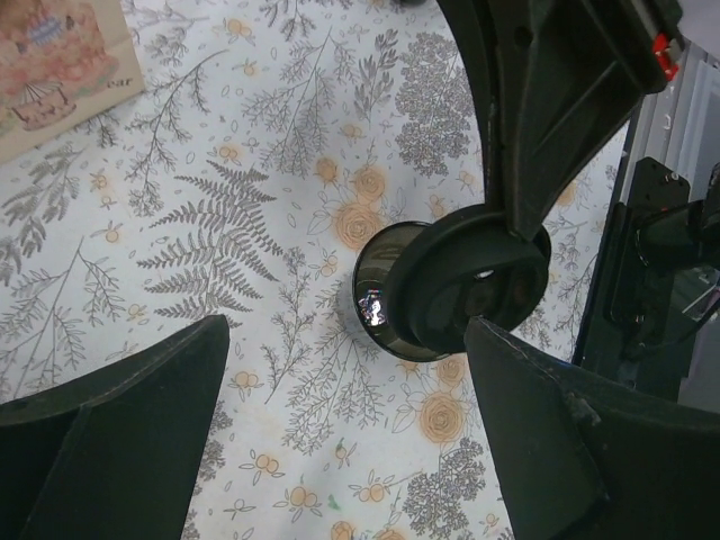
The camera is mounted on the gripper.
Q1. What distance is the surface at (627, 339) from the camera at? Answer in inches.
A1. 17.1

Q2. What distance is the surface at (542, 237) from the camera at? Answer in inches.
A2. 8.1

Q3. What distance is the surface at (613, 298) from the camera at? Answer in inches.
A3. 17.0

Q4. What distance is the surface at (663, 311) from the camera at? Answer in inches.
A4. 17.6

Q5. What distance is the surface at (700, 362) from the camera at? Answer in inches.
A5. 18.0

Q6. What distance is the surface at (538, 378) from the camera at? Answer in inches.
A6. 3.7

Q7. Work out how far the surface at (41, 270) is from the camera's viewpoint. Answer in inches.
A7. 11.8

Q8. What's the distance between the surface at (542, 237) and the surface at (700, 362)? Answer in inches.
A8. 15.4

